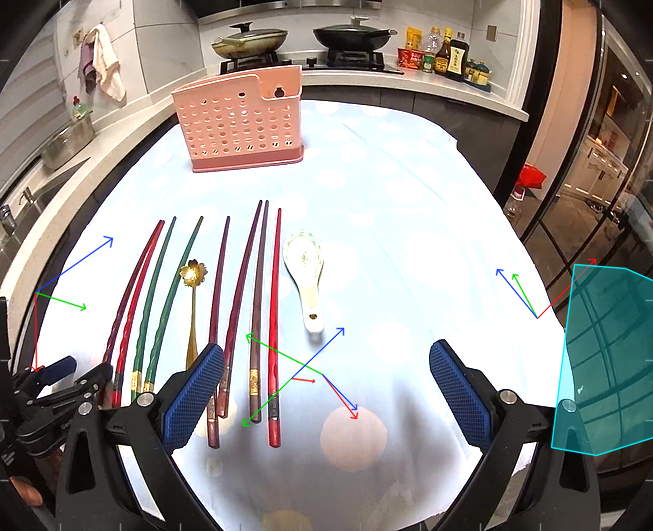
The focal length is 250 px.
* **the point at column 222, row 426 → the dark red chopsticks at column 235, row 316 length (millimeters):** 92
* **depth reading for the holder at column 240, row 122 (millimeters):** 285
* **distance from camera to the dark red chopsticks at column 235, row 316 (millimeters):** 201
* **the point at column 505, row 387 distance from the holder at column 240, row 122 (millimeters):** 425
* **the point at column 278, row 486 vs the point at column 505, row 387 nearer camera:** point at column 278, row 486
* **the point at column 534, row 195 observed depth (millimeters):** 1627
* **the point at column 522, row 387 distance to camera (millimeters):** 158
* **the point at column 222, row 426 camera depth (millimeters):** 148
